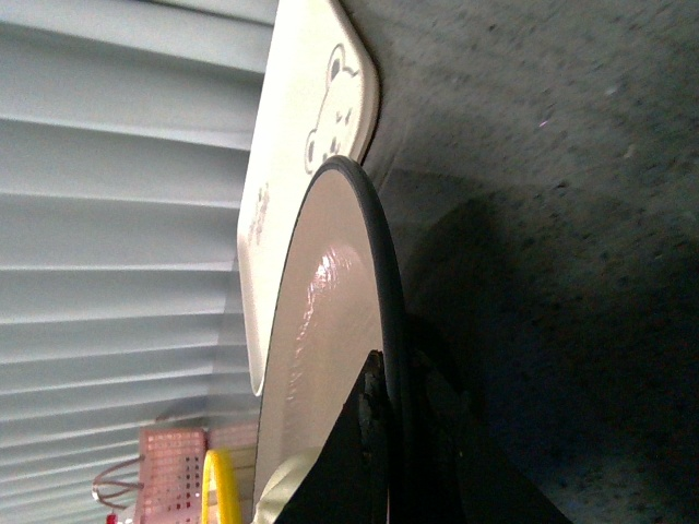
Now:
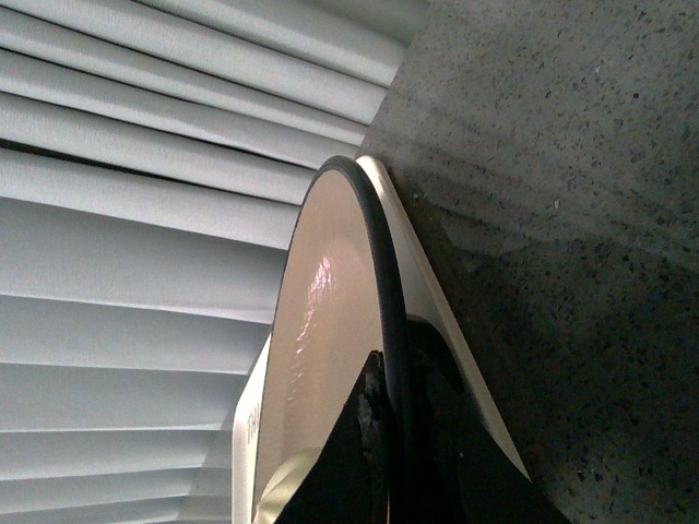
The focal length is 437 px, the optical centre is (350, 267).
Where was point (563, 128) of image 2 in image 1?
out of view
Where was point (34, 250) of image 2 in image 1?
[54, 78]
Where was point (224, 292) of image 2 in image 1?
[212, 116]
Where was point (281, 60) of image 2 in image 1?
out of view
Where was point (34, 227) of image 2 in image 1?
[50, 58]
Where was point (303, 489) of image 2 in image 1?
on the gripper
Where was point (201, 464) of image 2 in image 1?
[220, 310]
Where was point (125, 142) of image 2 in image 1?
out of view
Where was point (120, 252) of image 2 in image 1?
[122, 81]
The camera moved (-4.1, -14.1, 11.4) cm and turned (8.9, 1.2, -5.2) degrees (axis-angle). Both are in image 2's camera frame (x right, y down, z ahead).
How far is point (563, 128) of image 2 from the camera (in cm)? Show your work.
In image 1: out of view, so can't triangulate
Depth by eye ≈ 16.1 cm
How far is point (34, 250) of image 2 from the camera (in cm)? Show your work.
In image 1: (54, 78)
Lens distortion: small
With the camera's turn undone = (54, 78) rotated by (-8.9, -1.2, 5.2) degrees = (73, 127)
Disparity in y = 127 - 250 = -123 px
Pixels from centre = 127 - 267 = -140 px
Depth = (focal length * move down - pixels from centre * move ahead) / disparity = (437 * (-14.1) - (-140) * 11.4) / (-123) = (-6161.7 - (-1596)) / (-123) = -4565.7 / (-123) = 37.1 cm
